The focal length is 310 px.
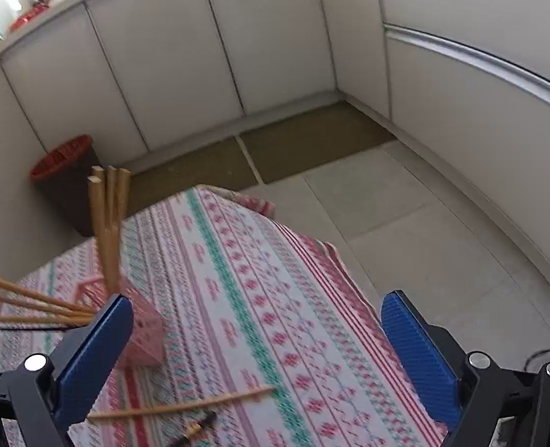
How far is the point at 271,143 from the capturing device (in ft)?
3.709

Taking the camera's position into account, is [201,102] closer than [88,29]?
No

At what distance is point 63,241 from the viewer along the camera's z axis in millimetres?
944

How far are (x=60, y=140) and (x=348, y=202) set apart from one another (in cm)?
106.5

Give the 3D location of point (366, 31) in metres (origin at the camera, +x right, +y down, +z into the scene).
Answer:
(0.287, -0.578, 0.786)

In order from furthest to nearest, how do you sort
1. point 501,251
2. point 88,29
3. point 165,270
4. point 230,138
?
point 230,138
point 88,29
point 501,251
point 165,270

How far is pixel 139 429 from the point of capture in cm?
26.1

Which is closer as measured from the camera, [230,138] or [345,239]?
[345,239]

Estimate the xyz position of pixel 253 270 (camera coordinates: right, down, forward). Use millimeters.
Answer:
(-28, 61, 397)

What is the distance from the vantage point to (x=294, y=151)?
1.060 metres

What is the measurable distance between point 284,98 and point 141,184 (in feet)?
2.158

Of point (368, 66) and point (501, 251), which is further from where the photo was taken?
point (368, 66)

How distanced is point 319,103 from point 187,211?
93.0 cm

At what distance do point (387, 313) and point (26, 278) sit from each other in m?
0.657

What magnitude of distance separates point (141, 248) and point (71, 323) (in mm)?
210

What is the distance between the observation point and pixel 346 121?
3.695ft

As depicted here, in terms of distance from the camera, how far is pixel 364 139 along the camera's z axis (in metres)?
1.020

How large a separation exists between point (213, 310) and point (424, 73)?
712mm

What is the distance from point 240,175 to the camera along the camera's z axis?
1.029m

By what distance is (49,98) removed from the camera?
0.839 meters

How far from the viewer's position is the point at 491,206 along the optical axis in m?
0.628

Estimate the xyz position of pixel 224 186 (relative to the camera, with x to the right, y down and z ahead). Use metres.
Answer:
(-0.163, -0.121, 0.998)

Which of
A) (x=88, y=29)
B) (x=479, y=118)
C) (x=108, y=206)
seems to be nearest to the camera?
(x=108, y=206)
